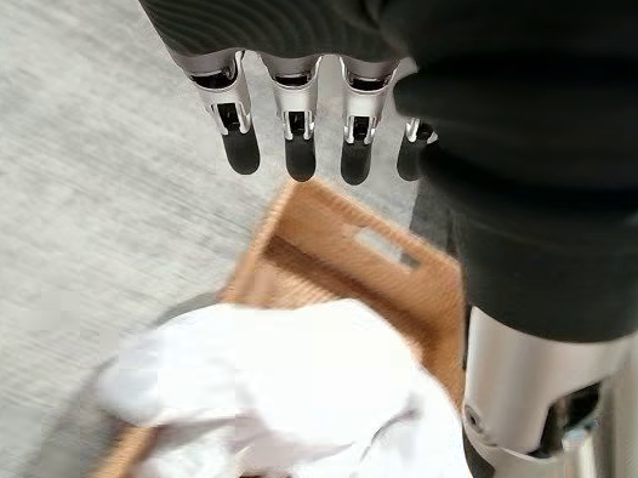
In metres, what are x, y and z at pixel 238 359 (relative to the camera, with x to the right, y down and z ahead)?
(-0.055, 0.082, 0.255)

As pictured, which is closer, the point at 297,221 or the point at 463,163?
the point at 463,163

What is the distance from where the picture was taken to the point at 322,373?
29.7 cm

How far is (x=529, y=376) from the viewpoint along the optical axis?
68mm

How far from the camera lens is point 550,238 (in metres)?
0.053

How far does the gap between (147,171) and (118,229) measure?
0.113 metres

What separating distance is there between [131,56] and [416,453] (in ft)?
2.497

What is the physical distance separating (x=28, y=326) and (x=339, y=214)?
0.366m

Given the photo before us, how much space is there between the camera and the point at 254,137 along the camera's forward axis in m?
0.162

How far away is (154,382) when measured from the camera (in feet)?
0.775

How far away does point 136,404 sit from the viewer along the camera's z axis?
0.235 m

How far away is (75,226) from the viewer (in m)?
0.501

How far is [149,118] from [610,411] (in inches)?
28.41

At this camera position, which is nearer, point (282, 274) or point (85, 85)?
point (282, 274)

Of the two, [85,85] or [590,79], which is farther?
[85,85]

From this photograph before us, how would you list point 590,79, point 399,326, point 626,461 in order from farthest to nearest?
point 399,326, point 626,461, point 590,79

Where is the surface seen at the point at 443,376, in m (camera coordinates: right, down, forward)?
(0.140, 0.155, 0.420)

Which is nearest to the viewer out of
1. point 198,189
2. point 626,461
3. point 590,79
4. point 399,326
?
point 590,79

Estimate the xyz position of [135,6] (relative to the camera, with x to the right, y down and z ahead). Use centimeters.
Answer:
(-36.1, -45.7, 77.2)

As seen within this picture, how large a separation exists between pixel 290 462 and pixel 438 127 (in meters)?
0.299

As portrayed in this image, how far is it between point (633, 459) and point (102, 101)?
79.4 cm

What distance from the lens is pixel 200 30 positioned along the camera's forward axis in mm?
82

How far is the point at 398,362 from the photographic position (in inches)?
13.27
